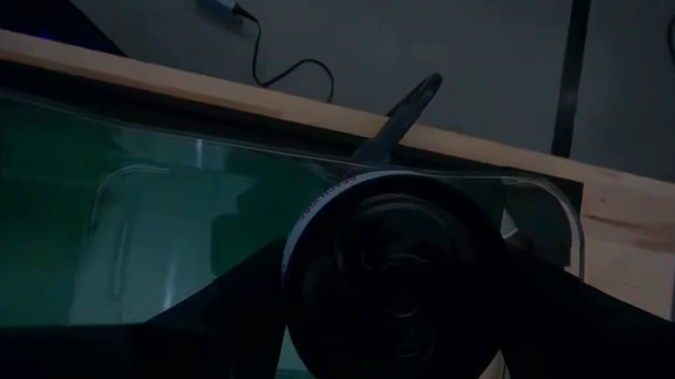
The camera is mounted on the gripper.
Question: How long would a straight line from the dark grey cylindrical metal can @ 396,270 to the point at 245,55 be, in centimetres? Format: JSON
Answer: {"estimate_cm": 102.8}

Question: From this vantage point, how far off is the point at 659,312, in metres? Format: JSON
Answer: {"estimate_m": 0.266}

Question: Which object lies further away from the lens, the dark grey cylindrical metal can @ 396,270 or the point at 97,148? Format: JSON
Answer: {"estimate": "point at 97,148"}

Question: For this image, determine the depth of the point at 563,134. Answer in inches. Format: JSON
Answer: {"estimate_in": 44.2}

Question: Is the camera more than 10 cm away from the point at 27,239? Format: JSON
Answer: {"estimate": true}

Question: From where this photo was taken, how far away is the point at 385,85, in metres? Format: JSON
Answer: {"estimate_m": 1.048}

